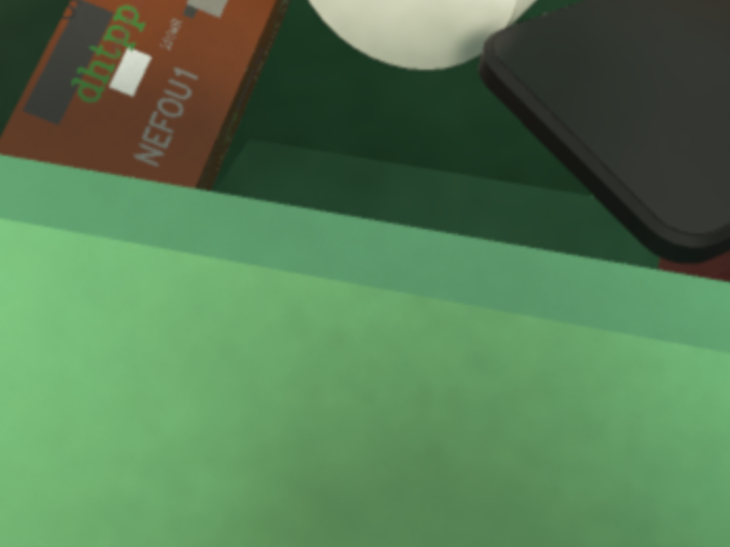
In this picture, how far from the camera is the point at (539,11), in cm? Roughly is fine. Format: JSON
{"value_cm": 55}
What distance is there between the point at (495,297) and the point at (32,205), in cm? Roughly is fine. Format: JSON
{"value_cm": 7}
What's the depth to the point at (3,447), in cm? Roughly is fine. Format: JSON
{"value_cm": 30}
